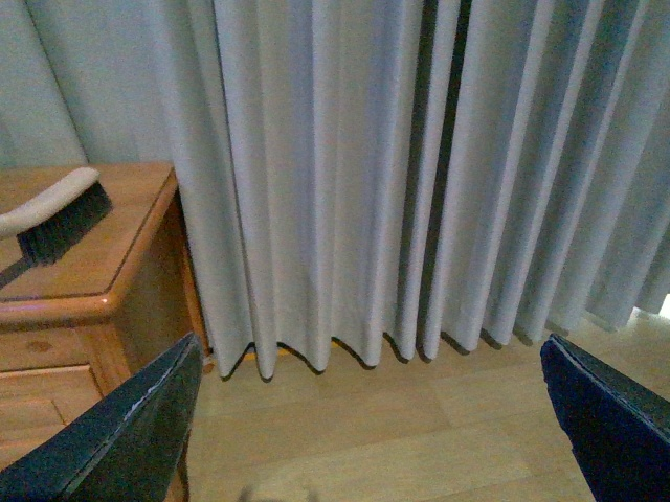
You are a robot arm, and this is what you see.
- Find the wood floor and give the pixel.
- 345,464
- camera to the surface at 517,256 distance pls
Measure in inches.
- Looks like 36.1 inches.
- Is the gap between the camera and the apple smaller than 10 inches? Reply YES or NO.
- I can't tell, because I don't see any apple.
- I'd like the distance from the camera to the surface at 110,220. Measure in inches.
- Its depth is about 21.7 inches.
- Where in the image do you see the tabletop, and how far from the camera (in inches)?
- 106,274, 17.7 inches
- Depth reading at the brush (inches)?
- About 20.3 inches.
